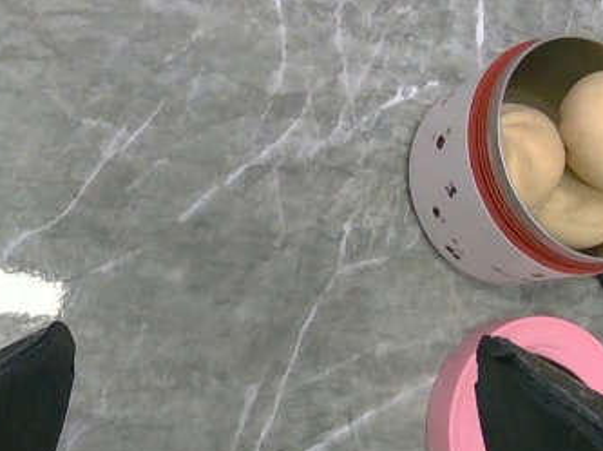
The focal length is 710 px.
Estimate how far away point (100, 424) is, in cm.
30.9
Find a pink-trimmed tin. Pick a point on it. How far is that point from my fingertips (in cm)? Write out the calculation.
Where the fingertips would meet: at (271, 348), depth ≈ 14.9 cm
Pink-trimmed tin: at (473, 214), depth ≈ 33.1 cm
Forward = object depth − fingertip depth = 33.1 − 14.9 = 18.2 cm
Right of the fingertips ≈ 8.7 cm
Down from the fingertips ≈ -4.1 cm
Total distance = √(forward² + right² + down²) = √(18.2² + 8.7² + (-4.1)²) = 20.6 cm
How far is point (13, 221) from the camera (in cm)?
30.7
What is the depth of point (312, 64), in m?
0.37
